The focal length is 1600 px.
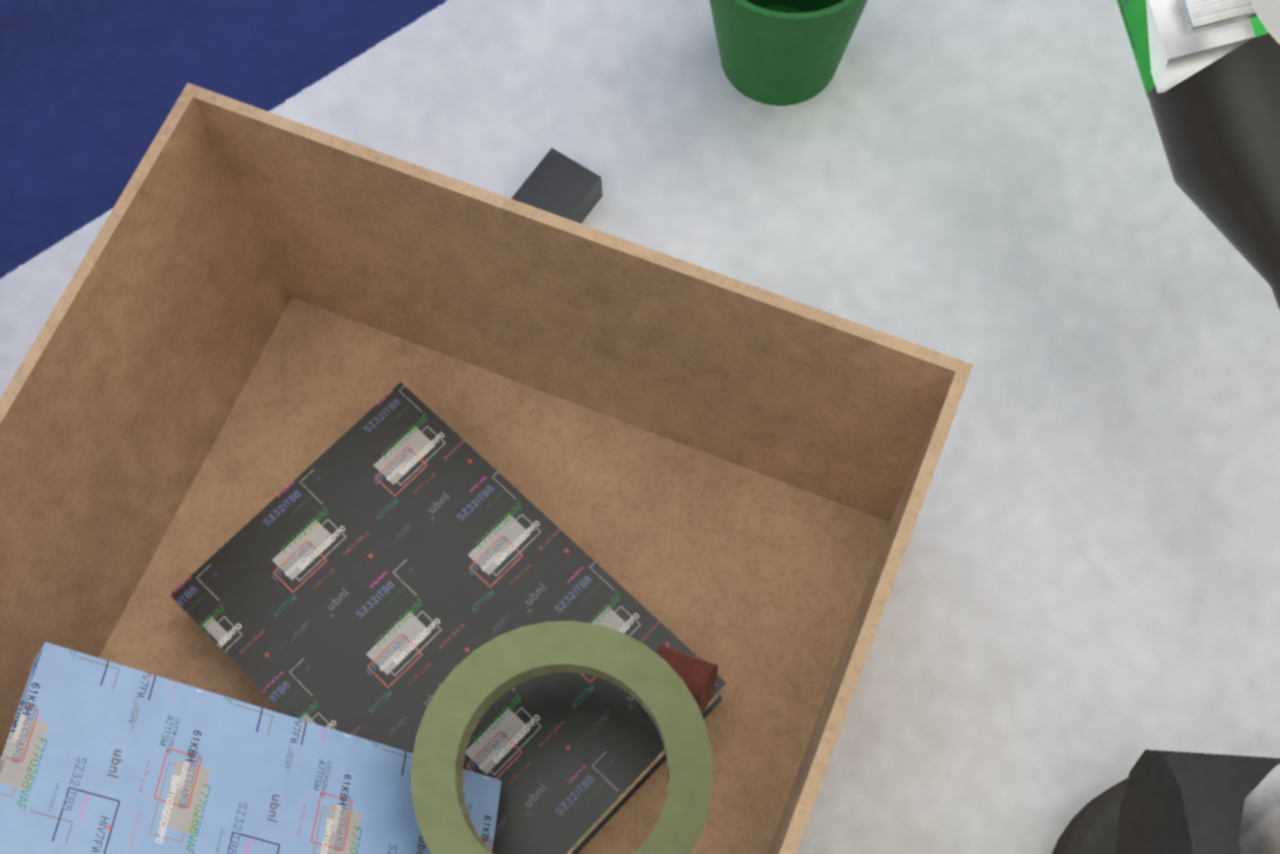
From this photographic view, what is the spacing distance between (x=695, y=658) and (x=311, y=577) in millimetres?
162

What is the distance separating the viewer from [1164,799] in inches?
20.30

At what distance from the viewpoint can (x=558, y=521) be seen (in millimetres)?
696

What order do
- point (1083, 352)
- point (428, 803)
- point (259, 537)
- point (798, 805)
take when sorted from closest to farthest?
1. point (798, 805)
2. point (428, 803)
3. point (259, 537)
4. point (1083, 352)

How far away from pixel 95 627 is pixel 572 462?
21.2 cm

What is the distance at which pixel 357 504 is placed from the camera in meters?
0.667

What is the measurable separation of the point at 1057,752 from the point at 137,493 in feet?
1.292

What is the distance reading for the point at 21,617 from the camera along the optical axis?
599mm

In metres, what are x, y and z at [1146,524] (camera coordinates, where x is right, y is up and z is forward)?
(0.221, -0.042, 0.695)

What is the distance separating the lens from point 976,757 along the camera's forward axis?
2.166 ft

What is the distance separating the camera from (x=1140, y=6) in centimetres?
62.0

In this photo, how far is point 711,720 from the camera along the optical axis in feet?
2.179

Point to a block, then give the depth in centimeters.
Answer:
(561,187), 73.9 centimeters

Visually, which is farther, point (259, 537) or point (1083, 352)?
point (1083, 352)

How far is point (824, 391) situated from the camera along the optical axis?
0.596m

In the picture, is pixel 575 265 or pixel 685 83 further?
pixel 685 83

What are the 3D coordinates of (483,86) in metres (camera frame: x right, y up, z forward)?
(-0.076, 0.166, 0.780)

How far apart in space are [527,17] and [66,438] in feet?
1.095
